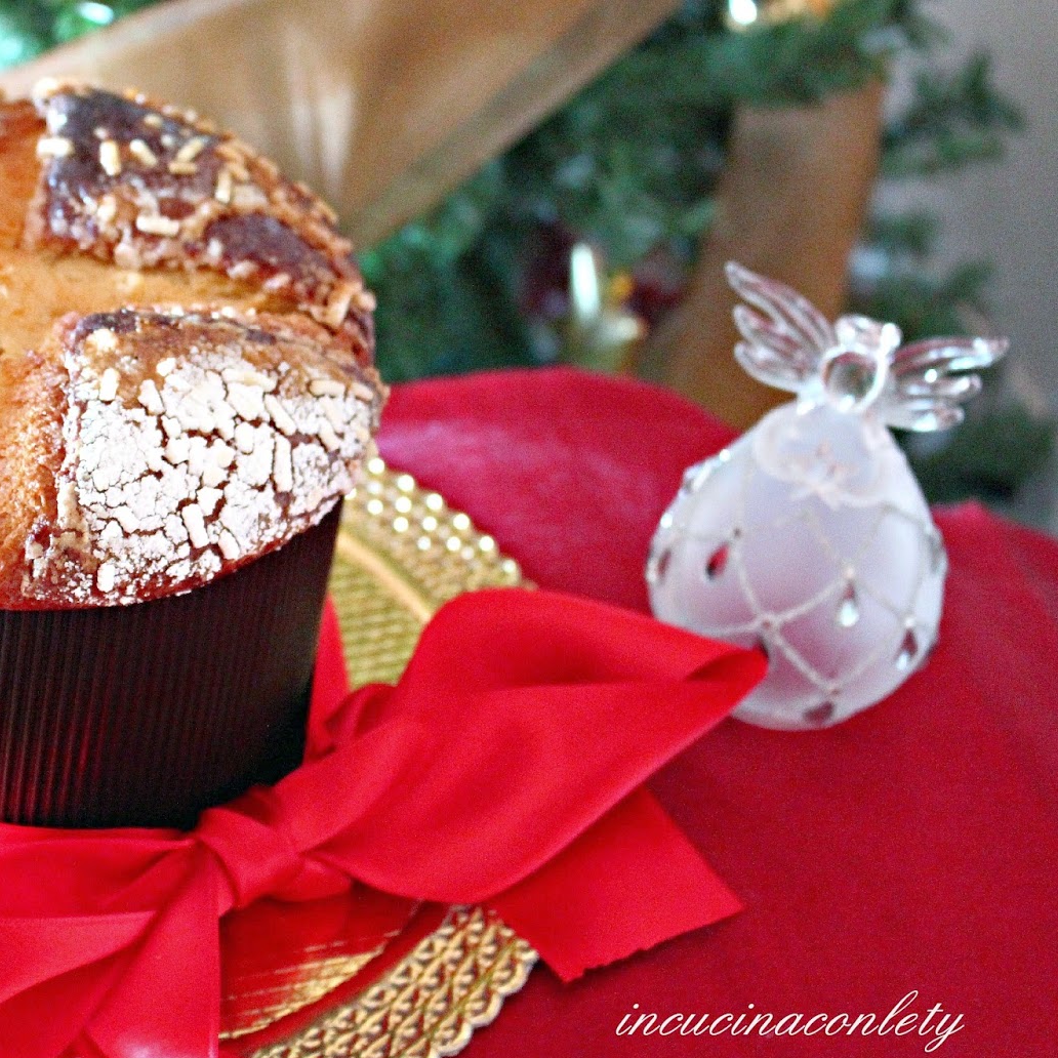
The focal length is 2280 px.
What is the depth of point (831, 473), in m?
0.67
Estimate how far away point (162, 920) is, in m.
0.59
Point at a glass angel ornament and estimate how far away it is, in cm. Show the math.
Pixel: (818, 511)
Opposite edges: (782, 727), (851, 317)
Apparent size = √((851 - 782)² + (727 - 317)²) = 416 px
Actual size ≈ 12.4 cm
Depth = focal length · actual size / apparent size = 2280 · 12.4 / 416 = 68.0 cm
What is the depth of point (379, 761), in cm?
61.7
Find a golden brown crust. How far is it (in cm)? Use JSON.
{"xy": [0, 353], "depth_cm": 58.5}
